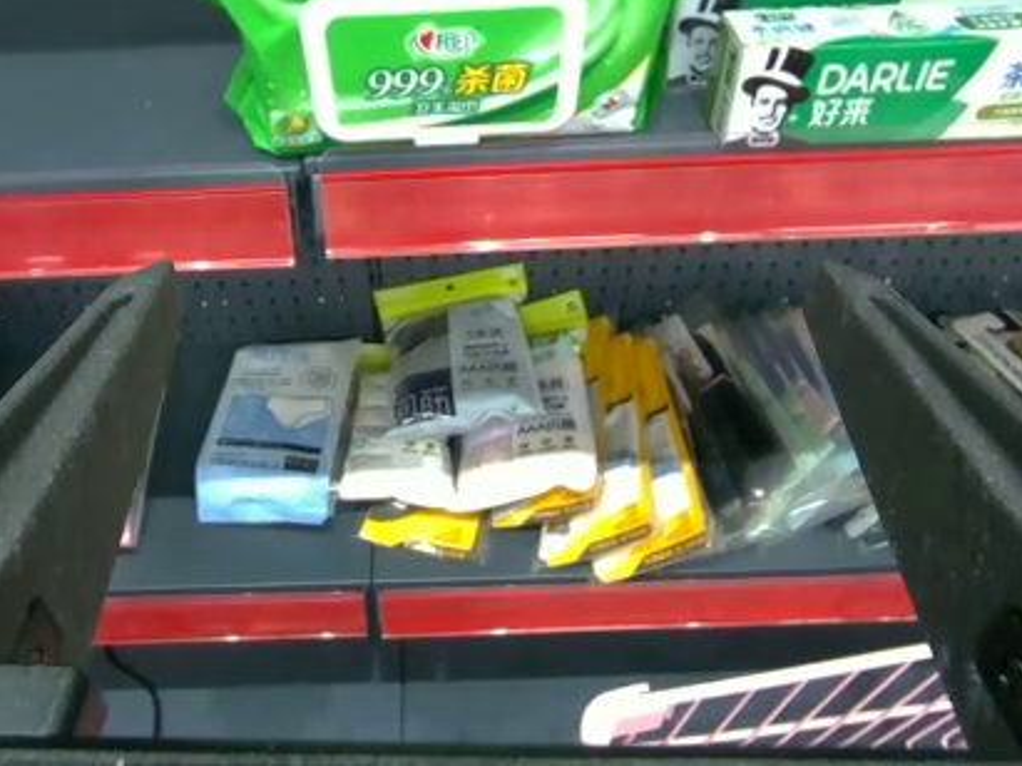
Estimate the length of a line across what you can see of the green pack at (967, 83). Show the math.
Physical size ≈ 6.3 cm
Opposite edges: (965, 5), (970, 139)
Size in the image = √((970 − 965)² + (139 − 5)²) = 134 px
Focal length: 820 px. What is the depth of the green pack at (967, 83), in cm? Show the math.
Depth = focal length × physical size ÷ size in the image = 820 × 6.3 ÷ 134 = 38.6 cm
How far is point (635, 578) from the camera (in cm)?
75.7
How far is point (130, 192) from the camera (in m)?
0.39
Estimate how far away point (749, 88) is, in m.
0.38
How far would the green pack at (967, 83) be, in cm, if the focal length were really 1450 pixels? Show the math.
Depth = focal length × physical size ÷ size in the image = 1450 × 6.3 ÷ 134 = 68.2 cm
